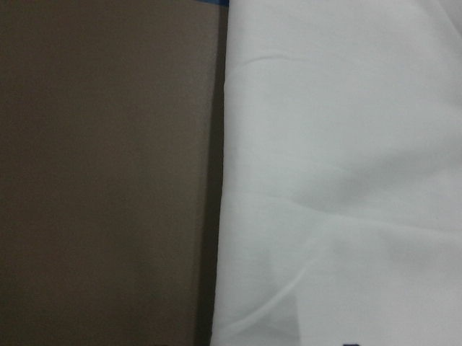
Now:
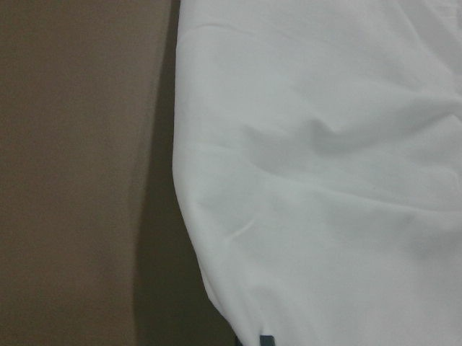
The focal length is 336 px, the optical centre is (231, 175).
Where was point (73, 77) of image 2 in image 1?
[119, 100]
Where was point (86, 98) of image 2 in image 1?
[134, 122]
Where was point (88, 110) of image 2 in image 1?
[136, 135]
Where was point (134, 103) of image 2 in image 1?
[182, 125]
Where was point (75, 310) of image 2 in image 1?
out of view
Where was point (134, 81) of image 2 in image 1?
[181, 101]
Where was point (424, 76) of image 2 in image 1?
out of view
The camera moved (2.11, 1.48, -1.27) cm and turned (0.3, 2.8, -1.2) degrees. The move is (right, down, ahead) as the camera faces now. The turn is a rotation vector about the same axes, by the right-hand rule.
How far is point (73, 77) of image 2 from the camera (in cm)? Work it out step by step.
Same point in image 1: (119, 100)
Lens distortion: small
Without the rotation = (119, 100) rotated by (-0.3, -2.8, 1.2) degrees = (102, 98)
Parallax in x = 102 - 73 = 29 px
Pixels from centre = 102 - 231 = -129 px
Depth = (focal length * move right - pixels from centre * move ahead) / parallax = (336 * 2.11 - (-129) * (-1.27)) / 29 = (708.96 - 163.83) / 29 = 545.13 / 29 = 18.8 cm
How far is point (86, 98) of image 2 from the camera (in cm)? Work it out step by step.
Same point in image 1: (134, 122)
Lens distortion: small
Without the rotation = (134, 122) rotated by (-0.3, -2.8, 1.2) degrees = (117, 121)
Parallax in x = 117 - 86 = 31 px
Pixels from centre = 117 - 231 = -114 px
Depth = (focal length * move right - pixels from centre * move ahead) / parallax = (336 * 2.11 - (-114) * (-1.27)) / 31 = (708.96 - 144.78) / 31 = 564.18 / 31 = 18.2 cm
